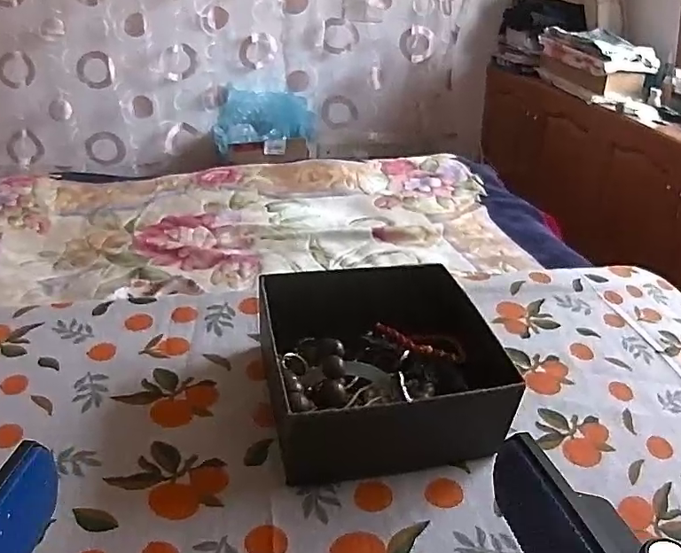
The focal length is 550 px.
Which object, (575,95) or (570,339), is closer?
(570,339)

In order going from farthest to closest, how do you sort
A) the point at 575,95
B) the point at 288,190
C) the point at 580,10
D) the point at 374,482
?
the point at 580,10, the point at 575,95, the point at 288,190, the point at 374,482

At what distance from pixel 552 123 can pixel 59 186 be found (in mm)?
1670

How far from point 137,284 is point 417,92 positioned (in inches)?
62.62

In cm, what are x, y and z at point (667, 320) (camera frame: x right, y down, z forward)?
(30.3, 3.8, 43.7)

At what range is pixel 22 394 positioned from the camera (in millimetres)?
308

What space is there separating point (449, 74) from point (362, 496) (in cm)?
216.6

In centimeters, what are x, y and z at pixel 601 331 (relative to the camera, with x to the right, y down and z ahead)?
(21.8, 4.3, 41.6)

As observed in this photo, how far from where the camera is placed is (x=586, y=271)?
49.8cm

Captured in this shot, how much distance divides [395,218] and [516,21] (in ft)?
4.41

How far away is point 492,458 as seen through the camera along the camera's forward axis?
0.30m

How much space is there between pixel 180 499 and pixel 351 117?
6.722 feet

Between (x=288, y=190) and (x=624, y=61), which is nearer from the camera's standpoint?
(x=288, y=190)

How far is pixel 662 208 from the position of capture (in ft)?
4.62

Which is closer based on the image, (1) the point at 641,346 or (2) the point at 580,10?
(1) the point at 641,346

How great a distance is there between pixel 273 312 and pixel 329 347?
0.05 m

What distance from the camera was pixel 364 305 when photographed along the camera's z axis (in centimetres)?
36.7

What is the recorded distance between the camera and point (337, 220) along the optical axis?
49.64 inches

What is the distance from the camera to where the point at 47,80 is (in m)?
1.75

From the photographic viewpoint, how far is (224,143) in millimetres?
1948

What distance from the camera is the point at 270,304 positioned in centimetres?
34.9

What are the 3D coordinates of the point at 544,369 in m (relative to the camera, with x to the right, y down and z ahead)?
(0.149, 0.066, 0.372)

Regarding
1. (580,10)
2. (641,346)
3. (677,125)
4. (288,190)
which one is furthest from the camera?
(580,10)
